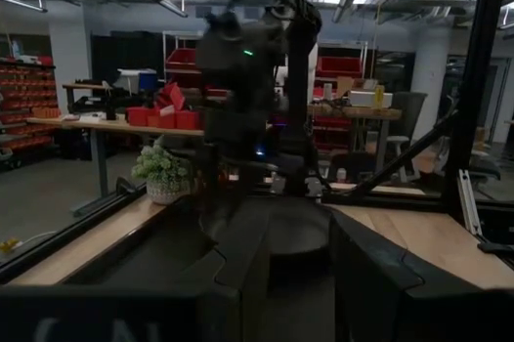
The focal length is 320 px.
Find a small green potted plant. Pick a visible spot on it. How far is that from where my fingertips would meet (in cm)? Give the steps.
Where the fingertips would meet: pixel (305, 229), depth ≈ 11.0 cm
Small green potted plant: pixel (161, 169), depth ≈ 67.8 cm
Ahead = object depth − fingertip depth = 67.8 − 11.0 = 56.8 cm
Right of the fingertips ≈ -25.5 cm
Down from the fingertips ≈ -2.8 cm
Total distance = √(ahead² + right² + down²) = √(56.8² + (-25.5)² + (-2.8)²) = 62.3 cm
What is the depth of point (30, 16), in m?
4.700
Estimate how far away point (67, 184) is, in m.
3.489
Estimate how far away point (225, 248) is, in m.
0.074
